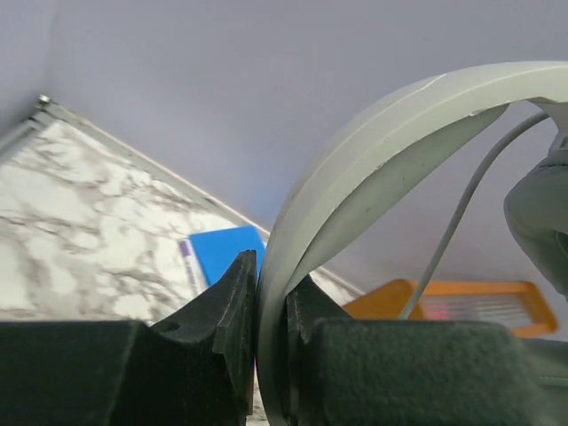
The estimated depth of the surface at [31, 266] from the camera is 47.0 cm.
Of the surface at [424, 303] and the surface at [183, 73], the lower depth value goes to the surface at [424, 303].
In this image, the depth of the surface at [39, 15] is roughly 49.1 cm.
The surface at [233, 404] and the surface at [135, 59] differ in depth, and the closer of them is the surface at [233, 404].
